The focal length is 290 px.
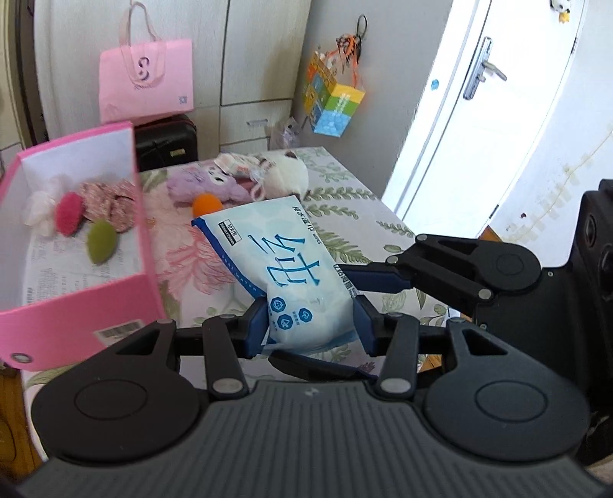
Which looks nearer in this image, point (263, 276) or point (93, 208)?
point (263, 276)

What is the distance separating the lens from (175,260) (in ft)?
1.049

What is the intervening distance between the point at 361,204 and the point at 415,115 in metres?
0.412

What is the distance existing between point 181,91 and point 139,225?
0.758 meters

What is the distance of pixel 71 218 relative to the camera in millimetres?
285

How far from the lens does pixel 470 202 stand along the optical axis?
3.839 ft

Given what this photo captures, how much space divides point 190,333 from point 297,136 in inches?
49.07

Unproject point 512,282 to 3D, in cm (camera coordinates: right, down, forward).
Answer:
(10.9, 2.4, 12.4)

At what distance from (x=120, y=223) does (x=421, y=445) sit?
0.388 meters

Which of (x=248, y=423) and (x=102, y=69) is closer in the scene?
(x=248, y=423)

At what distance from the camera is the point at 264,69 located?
1.016 meters

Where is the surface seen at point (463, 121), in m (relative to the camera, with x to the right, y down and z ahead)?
(0.494, -0.369, 0.767)

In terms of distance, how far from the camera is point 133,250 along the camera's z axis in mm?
310

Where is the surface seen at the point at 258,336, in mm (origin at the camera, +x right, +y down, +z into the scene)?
(-22, 43, 115)

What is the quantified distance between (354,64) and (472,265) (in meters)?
0.858

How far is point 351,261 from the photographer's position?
374 millimetres

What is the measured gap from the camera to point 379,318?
115mm

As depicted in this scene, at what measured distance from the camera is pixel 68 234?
0.943ft

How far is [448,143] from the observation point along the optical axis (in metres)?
0.820

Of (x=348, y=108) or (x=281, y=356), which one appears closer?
(x=281, y=356)

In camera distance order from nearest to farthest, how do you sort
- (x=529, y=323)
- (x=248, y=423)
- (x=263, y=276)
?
(x=248, y=423), (x=529, y=323), (x=263, y=276)

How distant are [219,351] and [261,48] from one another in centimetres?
116.6

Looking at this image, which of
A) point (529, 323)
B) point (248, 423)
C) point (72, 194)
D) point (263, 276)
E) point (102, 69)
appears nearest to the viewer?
point (248, 423)
